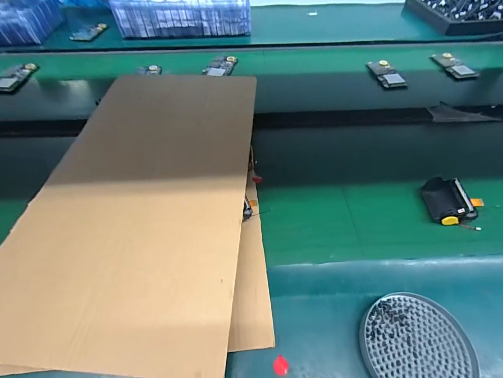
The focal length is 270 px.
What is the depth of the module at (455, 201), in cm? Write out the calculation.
Endpoints: (422, 201), (483, 201)
Actual span ≈ 9.3 cm
Apparent span = 483 − 422 = 61 px
Depth = focal length × actual span ÷ apparent span = 270 × 9.3 ÷ 61 = 41.2 cm
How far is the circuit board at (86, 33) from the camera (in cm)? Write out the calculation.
Endpoints: (69, 37), (107, 28)
Actual span ≈ 11.6 cm
Apparent span = √((107 − 69)² + (37 − 28)²) = 39 px
Depth = focal length × actual span ÷ apparent span = 270 × 11.6 ÷ 39 = 80.3 cm
